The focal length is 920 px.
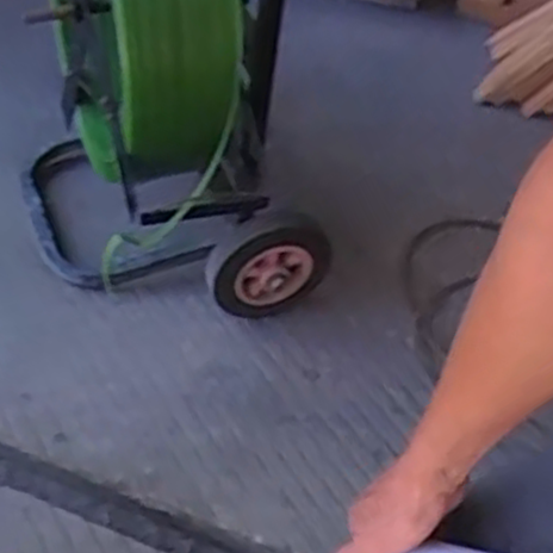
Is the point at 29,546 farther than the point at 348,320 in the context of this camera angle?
No

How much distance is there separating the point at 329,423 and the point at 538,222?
90.6cm

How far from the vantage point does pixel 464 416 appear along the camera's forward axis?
568 mm

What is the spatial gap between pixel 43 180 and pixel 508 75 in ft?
3.510

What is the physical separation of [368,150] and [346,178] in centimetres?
12.4

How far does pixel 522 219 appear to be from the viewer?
46.9 centimetres

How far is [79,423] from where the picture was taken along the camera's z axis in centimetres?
129.7

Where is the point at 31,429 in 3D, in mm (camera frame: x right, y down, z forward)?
(-348, 217, 1285)

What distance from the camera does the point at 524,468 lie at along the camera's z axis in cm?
68.0

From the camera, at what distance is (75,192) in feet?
5.692

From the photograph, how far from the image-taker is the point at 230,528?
1.220 meters

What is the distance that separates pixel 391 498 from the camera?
642 mm

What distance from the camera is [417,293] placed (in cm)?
158.3

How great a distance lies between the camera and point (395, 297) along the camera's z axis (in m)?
1.577

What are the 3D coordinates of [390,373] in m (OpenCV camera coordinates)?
(0.168, 0.145, 1.379)

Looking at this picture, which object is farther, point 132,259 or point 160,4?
point 132,259

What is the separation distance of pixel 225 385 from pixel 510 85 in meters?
1.112

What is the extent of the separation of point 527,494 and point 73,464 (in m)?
0.764

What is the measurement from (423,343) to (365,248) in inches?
11.01

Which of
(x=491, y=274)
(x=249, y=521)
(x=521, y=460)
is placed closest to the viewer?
(x=491, y=274)

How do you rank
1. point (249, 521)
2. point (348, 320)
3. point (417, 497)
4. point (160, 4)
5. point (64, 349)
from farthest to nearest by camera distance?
point (348, 320), point (64, 349), point (249, 521), point (160, 4), point (417, 497)

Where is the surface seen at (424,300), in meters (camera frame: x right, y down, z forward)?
(0.251, 0.041, 1.578)

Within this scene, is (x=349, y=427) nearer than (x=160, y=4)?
No
